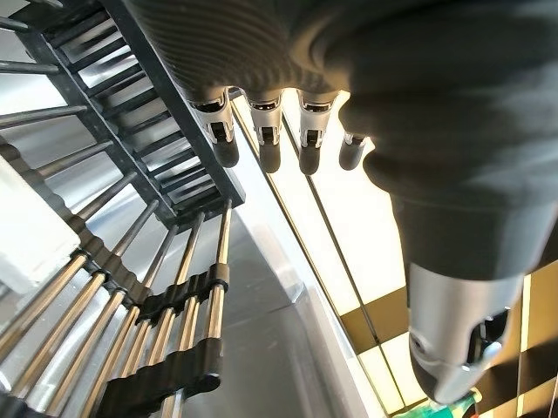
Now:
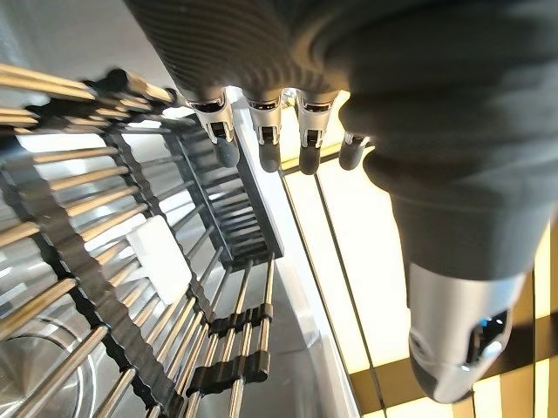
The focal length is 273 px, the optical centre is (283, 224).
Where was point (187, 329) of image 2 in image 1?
[93, 321]
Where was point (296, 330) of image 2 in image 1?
[277, 287]
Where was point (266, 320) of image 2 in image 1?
[218, 288]
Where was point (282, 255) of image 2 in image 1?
[242, 201]
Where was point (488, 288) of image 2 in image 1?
on the gripper
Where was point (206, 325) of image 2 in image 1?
[134, 308]
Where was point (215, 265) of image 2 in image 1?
[147, 223]
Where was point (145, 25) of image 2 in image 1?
on the gripper
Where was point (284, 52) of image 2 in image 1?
on the gripper
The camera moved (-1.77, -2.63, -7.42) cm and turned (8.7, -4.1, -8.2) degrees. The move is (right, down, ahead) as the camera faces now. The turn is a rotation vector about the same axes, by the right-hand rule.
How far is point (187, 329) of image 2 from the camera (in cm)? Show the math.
Same point in image 1: (93, 321)
Lens distortion: small
With the camera's turn undone = (93, 321) rotated by (-8.7, 4.1, 8.2) degrees = (96, 336)
Disparity in x = 96 - 187 = -91 px
Pixels from centre = 96 - 283 = -187 px
Depth = (focal length × move right - pixels from centre × move ahead) / disparity = (273 × (-1.77) - (-187) × (-7.42)) / (-91) = (-483.21 - 1387.54) / (-91) = -1870.75 / (-91) = 20.6 cm
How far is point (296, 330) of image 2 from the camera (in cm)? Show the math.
Same point in image 1: (277, 287)
Lens distortion: small
With the camera's turn undone = (277, 287) rotated by (-8.7, 4.1, 8.2) degrees = (284, 332)
Disparity in x = 284 - 296 = -12 px
Pixels from centre = 284 - 283 = 1 px
Depth = (focal length × move right - pixels from centre × move ahead) / disparity = (273 × (-1.77) - 1 × (-7.42)) / (-12) = (-483.21 - (-7.42)) / (-12) = -475.79 / (-12) = 39.6 cm
